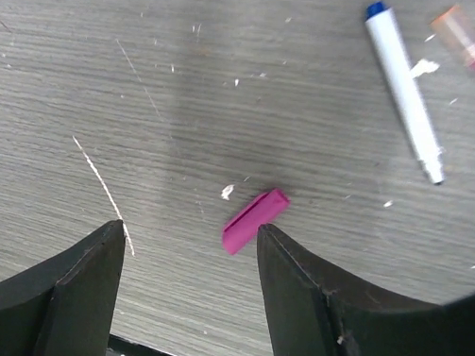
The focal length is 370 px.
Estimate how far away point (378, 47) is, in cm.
16.1
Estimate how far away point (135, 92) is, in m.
0.203
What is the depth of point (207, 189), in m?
0.204
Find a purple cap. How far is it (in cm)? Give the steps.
Pixel: (268, 205)
Edges: (222, 246), (281, 193)
Size in the image = √((281 − 222)² + (246 − 193)²) = 79 px
Physical size ≈ 4.3 cm
Distance from the camera = focal length × physical size / size in the image = 370 × 4.3 / 79 = 20.1 cm
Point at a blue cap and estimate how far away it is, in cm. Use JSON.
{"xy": [380, 7], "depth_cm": 15.6}
